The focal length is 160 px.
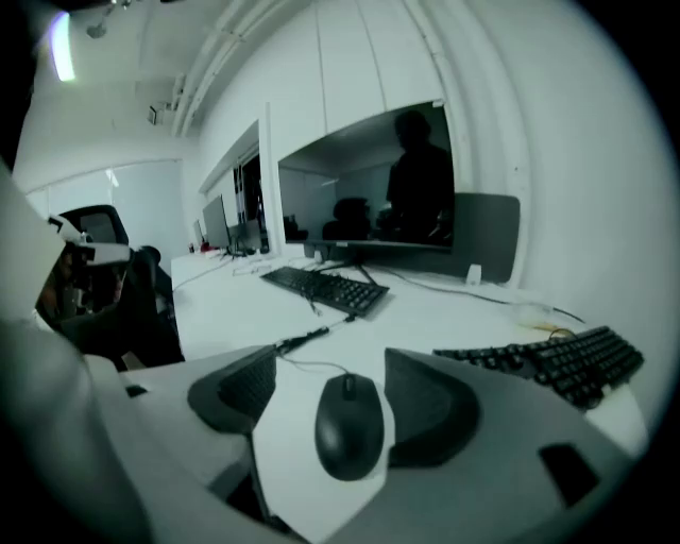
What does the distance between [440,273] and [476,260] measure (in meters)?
0.117

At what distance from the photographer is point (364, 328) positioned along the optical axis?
0.282 m

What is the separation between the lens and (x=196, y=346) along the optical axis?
0.238 m

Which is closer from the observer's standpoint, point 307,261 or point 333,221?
point 333,221

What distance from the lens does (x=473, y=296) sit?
0.327 meters

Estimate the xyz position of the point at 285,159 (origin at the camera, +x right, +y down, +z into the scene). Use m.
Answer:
(-0.203, -0.448, 0.561)

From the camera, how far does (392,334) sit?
0.260 metres

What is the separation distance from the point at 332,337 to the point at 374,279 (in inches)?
10.59

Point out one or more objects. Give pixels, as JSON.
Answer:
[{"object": "computer mouse", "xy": [350, 429]}]

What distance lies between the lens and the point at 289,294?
1.445ft

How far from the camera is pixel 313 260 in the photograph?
2.505 feet

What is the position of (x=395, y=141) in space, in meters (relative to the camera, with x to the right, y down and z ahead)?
(0.149, -0.318, 0.321)

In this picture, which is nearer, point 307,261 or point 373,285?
point 373,285

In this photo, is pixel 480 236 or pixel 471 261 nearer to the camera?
pixel 480 236

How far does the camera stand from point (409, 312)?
311 mm

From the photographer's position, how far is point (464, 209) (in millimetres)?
355

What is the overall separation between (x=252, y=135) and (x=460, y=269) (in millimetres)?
1684

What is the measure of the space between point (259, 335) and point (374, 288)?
0.883 ft
